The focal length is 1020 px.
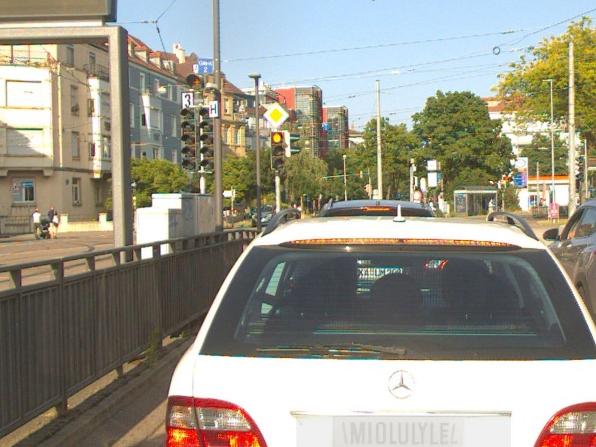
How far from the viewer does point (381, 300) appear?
133 inches

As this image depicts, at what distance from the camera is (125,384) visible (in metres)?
7.71

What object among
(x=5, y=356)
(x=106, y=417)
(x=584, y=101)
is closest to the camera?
(x=5, y=356)

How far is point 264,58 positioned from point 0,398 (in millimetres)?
17841

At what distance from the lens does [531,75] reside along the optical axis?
224 ft

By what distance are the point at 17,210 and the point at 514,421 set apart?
76.4 metres

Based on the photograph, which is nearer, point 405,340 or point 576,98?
point 405,340

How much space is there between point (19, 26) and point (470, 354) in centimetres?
648

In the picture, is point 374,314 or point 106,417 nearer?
point 374,314

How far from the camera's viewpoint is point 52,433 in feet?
20.1

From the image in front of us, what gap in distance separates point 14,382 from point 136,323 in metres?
2.74

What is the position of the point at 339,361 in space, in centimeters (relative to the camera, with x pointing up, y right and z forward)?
(-42, 14, 330)

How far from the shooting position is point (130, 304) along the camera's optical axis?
27.2ft

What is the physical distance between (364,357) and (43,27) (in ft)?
20.5

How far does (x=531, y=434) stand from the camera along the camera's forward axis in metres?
3.23

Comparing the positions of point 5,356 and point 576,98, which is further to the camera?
point 576,98

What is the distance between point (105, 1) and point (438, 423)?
6175 millimetres

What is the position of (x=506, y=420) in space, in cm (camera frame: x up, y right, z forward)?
(-60, 67, 322)

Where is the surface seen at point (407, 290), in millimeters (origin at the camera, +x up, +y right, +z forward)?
(-213, 362, 3372)

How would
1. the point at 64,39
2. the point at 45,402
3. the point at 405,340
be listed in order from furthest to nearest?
the point at 64,39 > the point at 45,402 > the point at 405,340

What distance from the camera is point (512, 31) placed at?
29.7 m

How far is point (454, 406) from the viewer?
3243 mm

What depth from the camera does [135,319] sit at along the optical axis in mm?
8391
